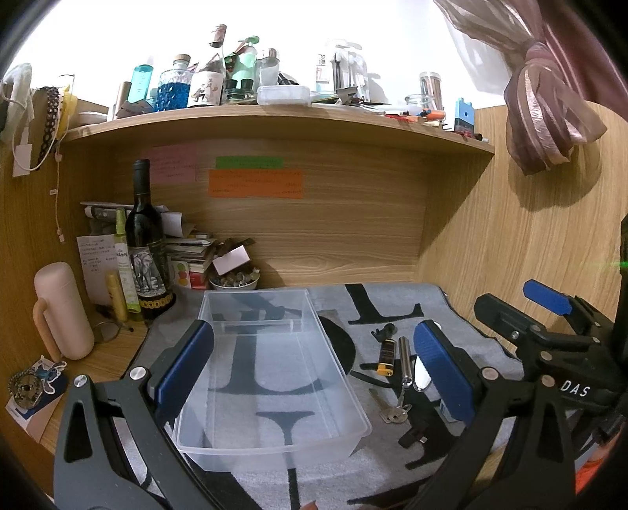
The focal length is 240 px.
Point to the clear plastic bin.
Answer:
[271, 376]

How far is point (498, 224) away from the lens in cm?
34.0

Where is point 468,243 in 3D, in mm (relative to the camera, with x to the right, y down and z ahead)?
(317, -21, 423)

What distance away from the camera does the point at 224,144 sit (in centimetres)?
45.4

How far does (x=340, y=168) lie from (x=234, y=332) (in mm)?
399

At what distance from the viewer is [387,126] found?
28.9 centimetres

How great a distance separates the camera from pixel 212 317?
356mm

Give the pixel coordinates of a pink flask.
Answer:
[62, 310]

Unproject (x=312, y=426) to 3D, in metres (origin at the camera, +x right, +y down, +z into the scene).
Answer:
(-0.002, 0.195, 0.222)

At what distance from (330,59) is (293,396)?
0.601 metres

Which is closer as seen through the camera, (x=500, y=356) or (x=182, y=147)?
(x=500, y=356)

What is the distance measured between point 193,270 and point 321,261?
11.60 inches

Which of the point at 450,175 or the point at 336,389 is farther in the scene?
the point at 450,175

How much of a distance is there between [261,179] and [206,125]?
7.90 inches

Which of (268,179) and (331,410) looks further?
(268,179)

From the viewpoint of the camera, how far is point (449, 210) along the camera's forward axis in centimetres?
48.3

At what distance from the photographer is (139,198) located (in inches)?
11.77

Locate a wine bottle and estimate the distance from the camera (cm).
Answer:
(147, 243), 31.0 cm

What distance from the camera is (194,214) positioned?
490 mm

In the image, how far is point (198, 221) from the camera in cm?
49.7
